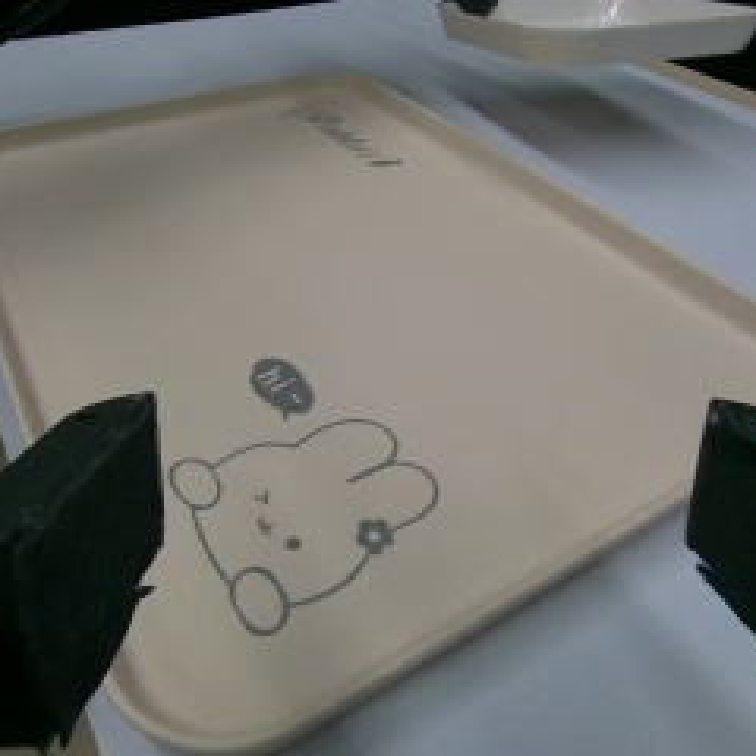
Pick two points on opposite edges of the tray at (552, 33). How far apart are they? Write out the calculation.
Physical size ≈ 17.8 cm
Opposite edges: (445, 33), (754, 33)
Size in pixels = 754 − 445 = 309 px
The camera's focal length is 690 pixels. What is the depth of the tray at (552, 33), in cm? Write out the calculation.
Depth = focal length × physical size ÷ size in pixels = 690 × 17.8 ÷ 309 = 39.7 cm
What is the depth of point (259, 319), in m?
0.276
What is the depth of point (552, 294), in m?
0.292
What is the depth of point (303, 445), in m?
0.227
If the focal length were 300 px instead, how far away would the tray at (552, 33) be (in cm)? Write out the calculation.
Depth = focal length × physical size ÷ size in pixels = 300 × 17.8 ÷ 309 = 17.3 cm
